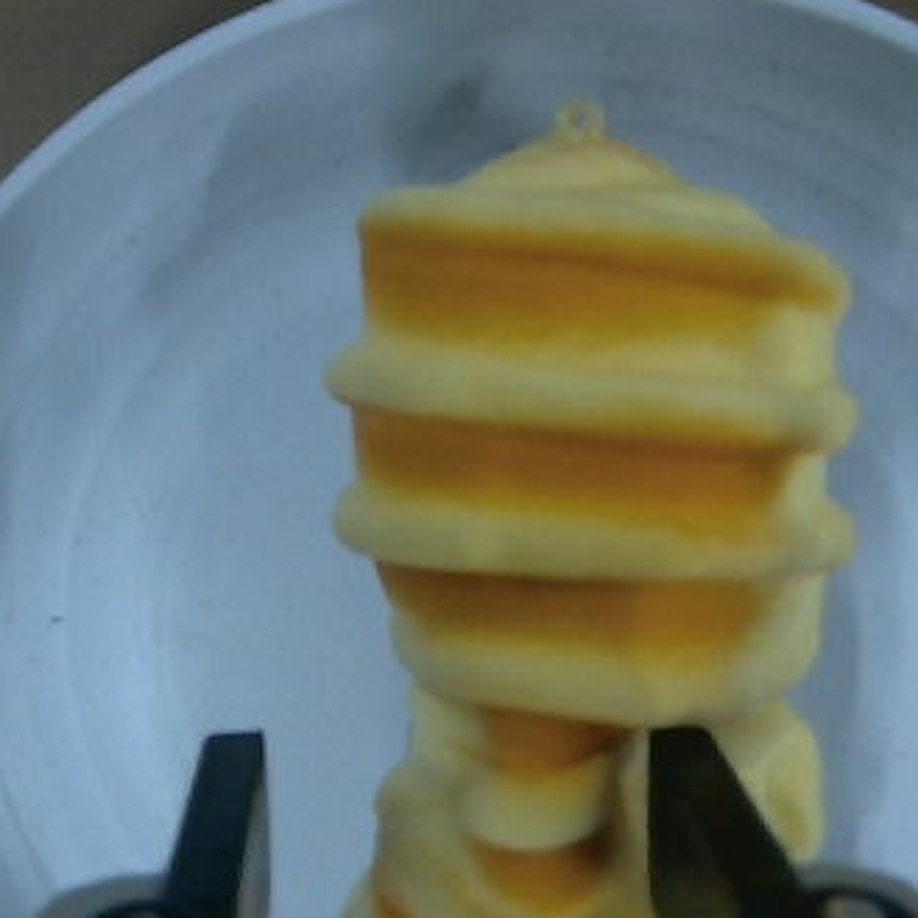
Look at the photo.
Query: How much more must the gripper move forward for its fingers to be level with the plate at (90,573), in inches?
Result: Counting only the direction the gripper points, the plate at (90,573) is ahead of the jaw tips by 1.7 in.
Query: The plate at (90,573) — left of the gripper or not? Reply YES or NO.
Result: YES
